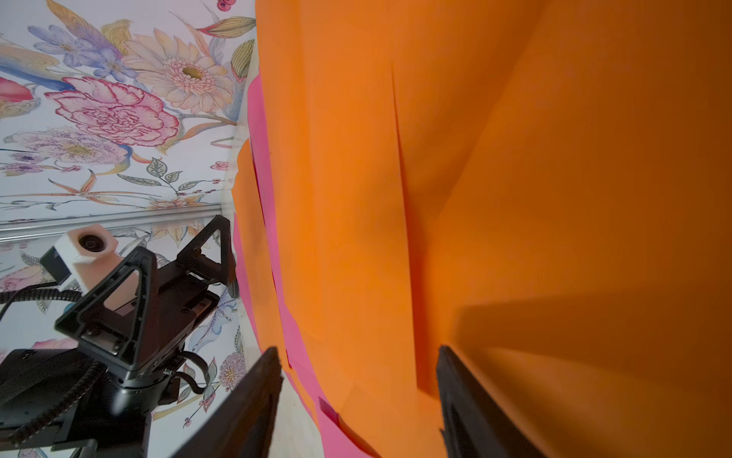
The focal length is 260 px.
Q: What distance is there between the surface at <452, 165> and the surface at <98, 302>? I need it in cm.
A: 25.6 cm.
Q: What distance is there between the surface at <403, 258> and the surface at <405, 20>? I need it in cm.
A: 8.0 cm.
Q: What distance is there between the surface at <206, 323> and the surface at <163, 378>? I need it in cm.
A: 55.9 cm.
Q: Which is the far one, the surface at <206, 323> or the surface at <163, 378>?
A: The surface at <206, 323>.
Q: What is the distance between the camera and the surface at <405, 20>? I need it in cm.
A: 8.6 cm.
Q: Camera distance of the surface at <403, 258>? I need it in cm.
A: 10.6 cm.
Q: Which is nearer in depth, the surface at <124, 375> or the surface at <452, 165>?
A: The surface at <452, 165>.
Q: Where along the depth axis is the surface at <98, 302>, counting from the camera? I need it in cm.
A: 18.9 cm.
